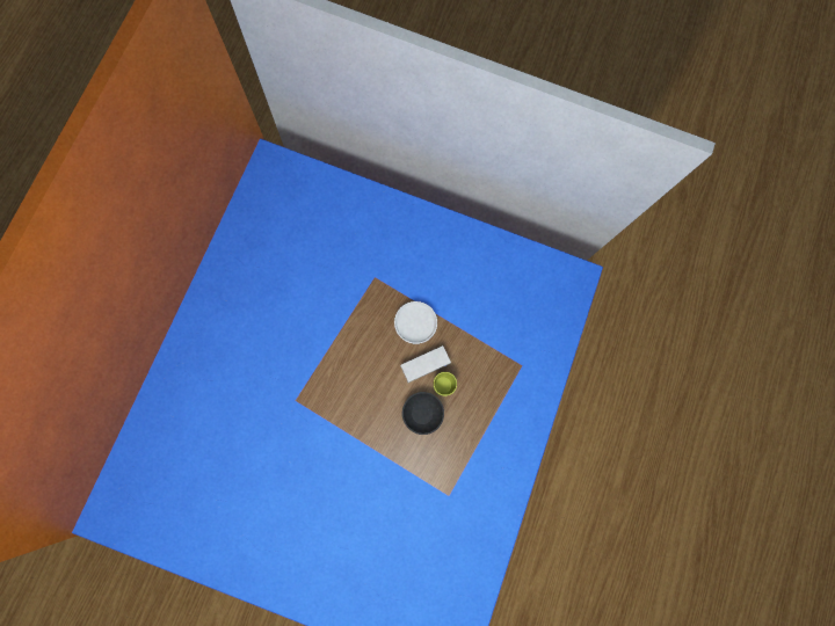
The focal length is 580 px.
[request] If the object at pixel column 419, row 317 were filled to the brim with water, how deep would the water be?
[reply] 15 millimetres.
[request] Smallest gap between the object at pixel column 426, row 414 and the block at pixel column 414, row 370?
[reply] 26 millimetres.
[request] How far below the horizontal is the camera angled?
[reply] 78 degrees.
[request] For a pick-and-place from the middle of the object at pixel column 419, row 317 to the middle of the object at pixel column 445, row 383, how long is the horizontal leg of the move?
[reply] 137 millimetres.
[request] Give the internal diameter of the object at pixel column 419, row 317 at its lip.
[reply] 83 millimetres.
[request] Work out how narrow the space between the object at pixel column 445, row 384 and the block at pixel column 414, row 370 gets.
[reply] 12 millimetres.
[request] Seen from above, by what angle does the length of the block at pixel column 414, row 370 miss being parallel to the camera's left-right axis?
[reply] 25 degrees.
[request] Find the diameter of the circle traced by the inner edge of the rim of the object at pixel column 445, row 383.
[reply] 42 millimetres.
